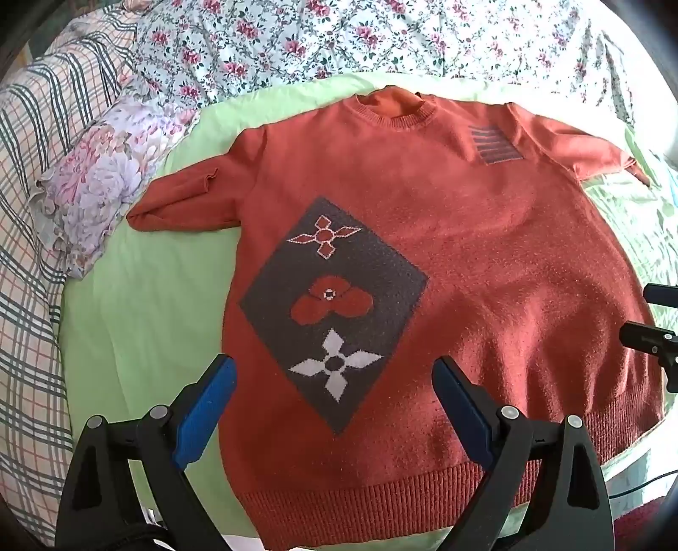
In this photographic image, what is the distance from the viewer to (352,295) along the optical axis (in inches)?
8.71

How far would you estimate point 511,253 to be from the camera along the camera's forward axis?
0.217 metres

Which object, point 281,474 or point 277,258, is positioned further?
point 277,258

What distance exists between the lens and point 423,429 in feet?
0.511

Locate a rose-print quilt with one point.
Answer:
(339, 38)

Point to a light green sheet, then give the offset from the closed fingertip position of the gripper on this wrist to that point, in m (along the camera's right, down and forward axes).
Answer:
(140, 322), offset (-0.240, 0.010, 0.125)

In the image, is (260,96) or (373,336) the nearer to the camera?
(373,336)

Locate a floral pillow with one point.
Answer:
(101, 182)

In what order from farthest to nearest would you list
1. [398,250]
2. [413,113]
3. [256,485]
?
[413,113], [398,250], [256,485]

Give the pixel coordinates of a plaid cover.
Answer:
(29,237)

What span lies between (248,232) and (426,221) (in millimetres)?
188

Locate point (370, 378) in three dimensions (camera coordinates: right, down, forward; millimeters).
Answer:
(26, 68, 183)

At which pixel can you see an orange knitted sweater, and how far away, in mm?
(486,263), 218 mm

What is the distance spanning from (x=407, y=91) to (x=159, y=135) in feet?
1.650

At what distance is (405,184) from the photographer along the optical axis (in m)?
0.282

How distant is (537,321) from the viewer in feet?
0.587

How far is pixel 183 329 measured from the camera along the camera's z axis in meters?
0.239

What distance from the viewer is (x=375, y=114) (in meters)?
0.345

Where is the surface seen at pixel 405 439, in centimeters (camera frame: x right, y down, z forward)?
(4.9, 10.6, 15.4)

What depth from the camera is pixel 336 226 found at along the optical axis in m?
0.263

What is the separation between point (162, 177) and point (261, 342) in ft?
1.284

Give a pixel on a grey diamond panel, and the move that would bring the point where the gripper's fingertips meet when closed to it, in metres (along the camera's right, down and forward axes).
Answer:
[335, 304], offset (0.001, -0.019, 0.088)
